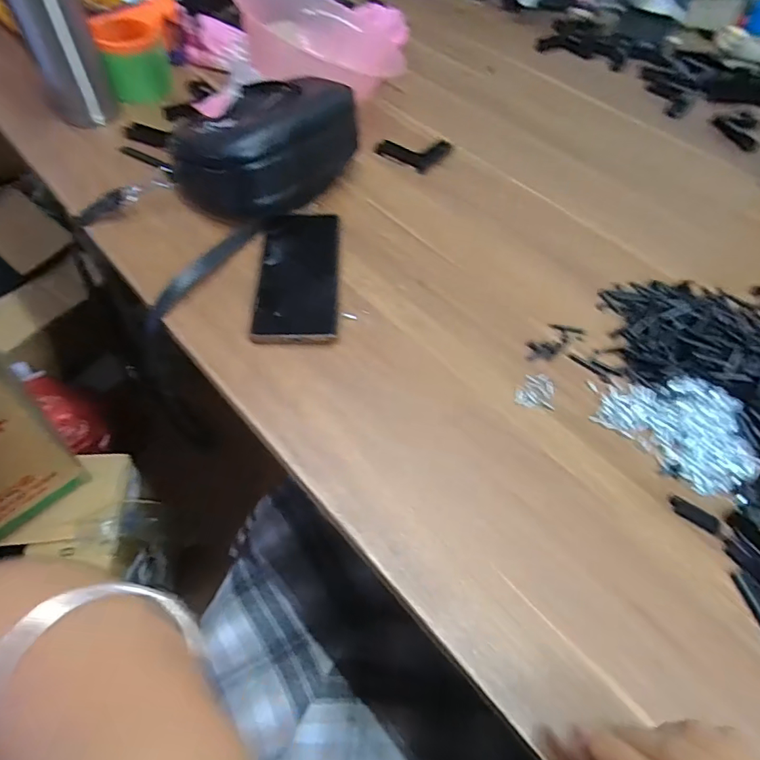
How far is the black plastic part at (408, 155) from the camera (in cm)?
58.9
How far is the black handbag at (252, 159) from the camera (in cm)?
51.0
